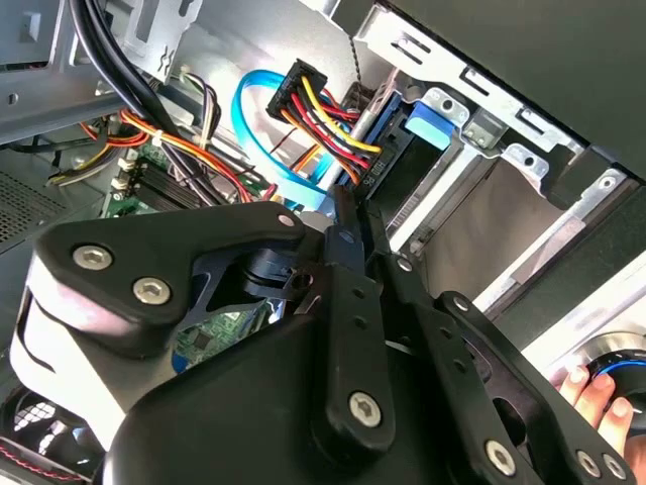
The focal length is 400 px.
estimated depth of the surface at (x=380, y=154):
15 cm
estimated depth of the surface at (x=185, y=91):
30 cm
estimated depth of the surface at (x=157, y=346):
7 cm
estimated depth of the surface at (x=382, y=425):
6 cm
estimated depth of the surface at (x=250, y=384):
7 cm
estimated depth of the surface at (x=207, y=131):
26 cm
